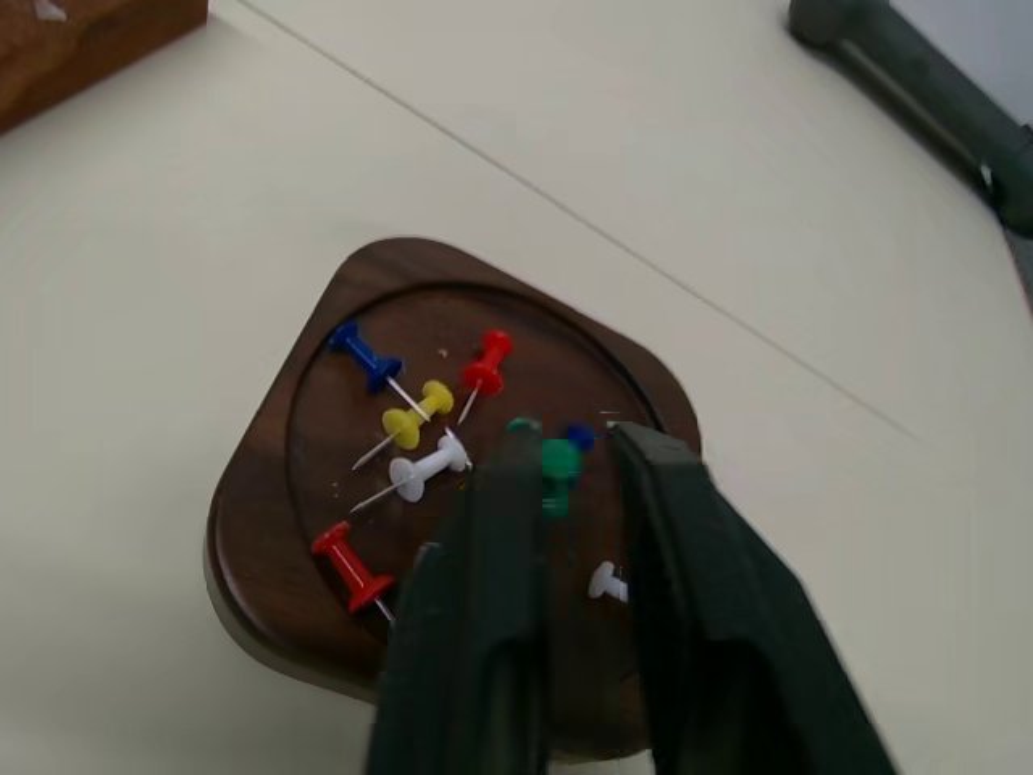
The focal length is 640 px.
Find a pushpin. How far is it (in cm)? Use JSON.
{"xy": [481, 378], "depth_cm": 15.8}
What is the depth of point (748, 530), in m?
0.071
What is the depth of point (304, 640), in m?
0.110
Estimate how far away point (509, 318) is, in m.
0.174
